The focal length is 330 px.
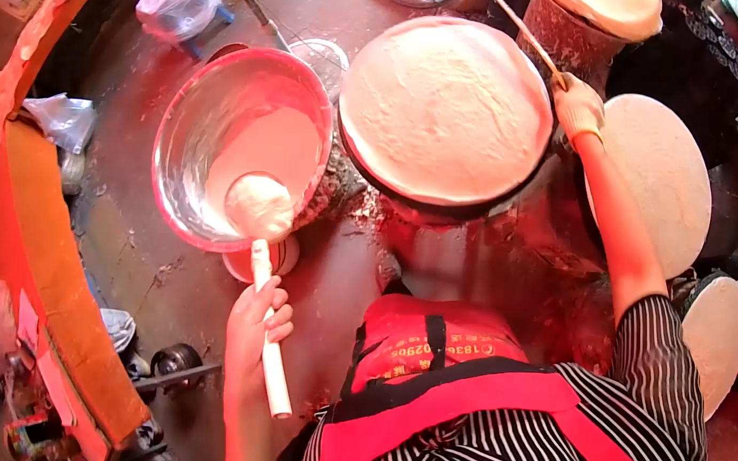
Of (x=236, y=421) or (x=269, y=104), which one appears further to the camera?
(x=269, y=104)

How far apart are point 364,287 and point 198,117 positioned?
0.936 metres

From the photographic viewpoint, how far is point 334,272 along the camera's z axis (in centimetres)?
141.4

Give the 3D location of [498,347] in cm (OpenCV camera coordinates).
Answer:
(19.0, 17.3, 43.8)

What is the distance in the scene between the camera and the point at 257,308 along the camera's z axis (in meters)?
0.334

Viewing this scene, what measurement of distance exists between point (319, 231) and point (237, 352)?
1.120 m

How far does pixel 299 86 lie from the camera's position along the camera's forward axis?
0.776 metres

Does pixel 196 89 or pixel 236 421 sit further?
pixel 196 89

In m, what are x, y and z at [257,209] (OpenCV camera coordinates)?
(-0.153, -0.028, 0.435)

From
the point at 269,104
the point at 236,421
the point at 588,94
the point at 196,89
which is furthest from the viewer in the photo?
the point at 269,104

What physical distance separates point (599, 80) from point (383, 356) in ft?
3.781

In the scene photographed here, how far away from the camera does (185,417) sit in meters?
1.531

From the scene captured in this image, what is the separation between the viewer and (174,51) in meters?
1.649

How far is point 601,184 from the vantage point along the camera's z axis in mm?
346

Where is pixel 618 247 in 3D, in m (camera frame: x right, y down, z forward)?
(0.296, 0.020, 0.309)

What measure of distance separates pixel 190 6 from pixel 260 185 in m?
1.635

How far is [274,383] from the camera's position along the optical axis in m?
0.291

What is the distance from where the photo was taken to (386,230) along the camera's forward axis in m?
1.347

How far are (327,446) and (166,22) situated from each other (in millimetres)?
2017

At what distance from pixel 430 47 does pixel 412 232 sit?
0.872 meters

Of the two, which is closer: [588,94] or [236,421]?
[236,421]

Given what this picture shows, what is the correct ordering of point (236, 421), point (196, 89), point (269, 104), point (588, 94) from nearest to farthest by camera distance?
point (236, 421), point (588, 94), point (196, 89), point (269, 104)

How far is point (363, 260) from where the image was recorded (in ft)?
4.565
